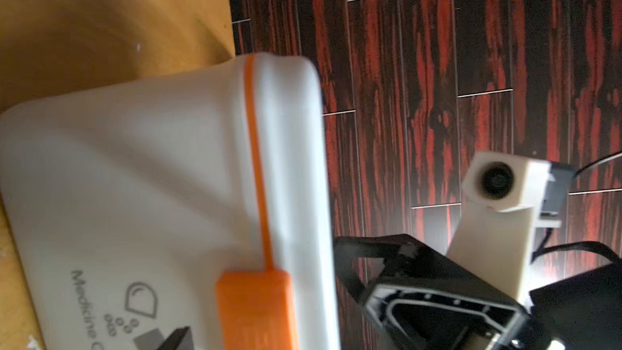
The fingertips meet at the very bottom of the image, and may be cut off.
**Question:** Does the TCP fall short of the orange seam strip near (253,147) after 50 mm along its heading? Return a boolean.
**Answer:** False

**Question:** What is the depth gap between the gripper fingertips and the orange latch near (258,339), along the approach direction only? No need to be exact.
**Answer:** 9 mm

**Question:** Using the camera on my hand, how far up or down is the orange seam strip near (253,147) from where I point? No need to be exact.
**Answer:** Up 57 mm

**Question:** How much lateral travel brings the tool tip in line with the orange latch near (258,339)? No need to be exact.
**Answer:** Left 9 mm

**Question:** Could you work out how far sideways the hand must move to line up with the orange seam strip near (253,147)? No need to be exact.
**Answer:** Left 10 mm

